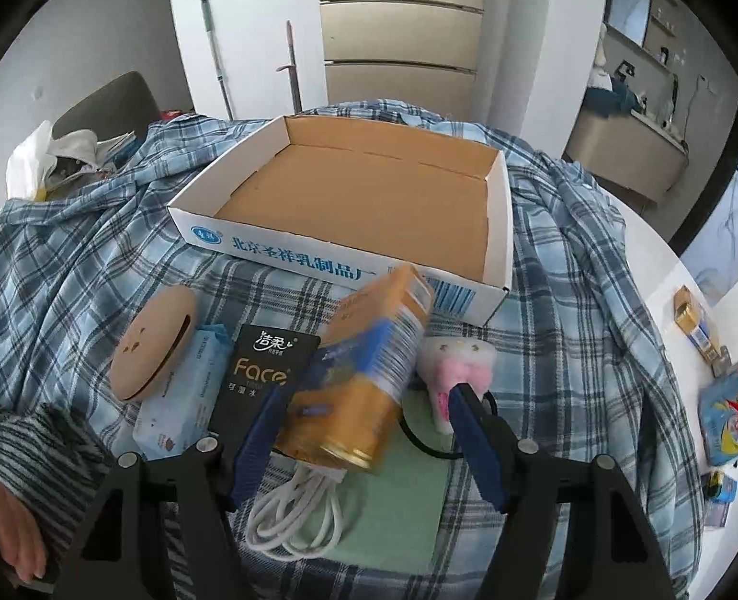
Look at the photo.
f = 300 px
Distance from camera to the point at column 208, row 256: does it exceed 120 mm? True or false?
true
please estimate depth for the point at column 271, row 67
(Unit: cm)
112 cm
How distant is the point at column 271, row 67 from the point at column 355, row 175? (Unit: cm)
147 cm
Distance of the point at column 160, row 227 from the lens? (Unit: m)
0.23 m
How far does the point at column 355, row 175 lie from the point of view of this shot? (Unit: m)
0.26 m
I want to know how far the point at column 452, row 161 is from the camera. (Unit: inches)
10 in
